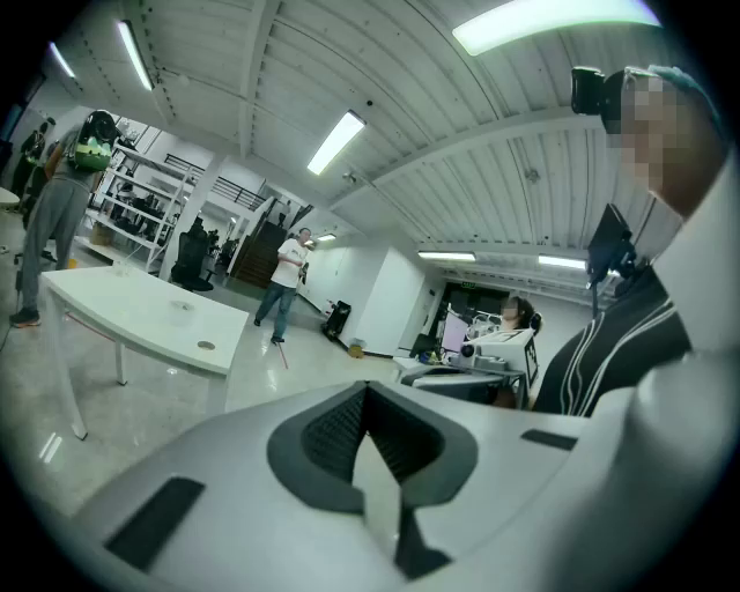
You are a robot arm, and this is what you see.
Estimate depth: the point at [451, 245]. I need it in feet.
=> Roughly 9.3 feet.
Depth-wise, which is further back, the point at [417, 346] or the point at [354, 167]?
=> The point at [354, 167].
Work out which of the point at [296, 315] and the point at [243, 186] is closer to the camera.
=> The point at [296, 315].
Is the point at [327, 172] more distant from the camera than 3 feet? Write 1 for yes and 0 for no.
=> 1
